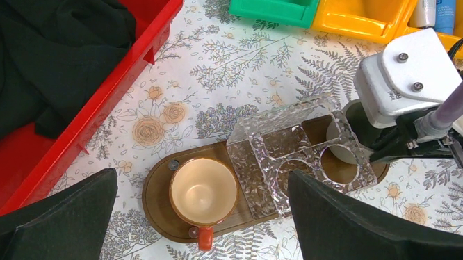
- How deep is the orange cup relative to the fingertips, in the gripper's pointing direction? [millimeters] Just the number.
= 66
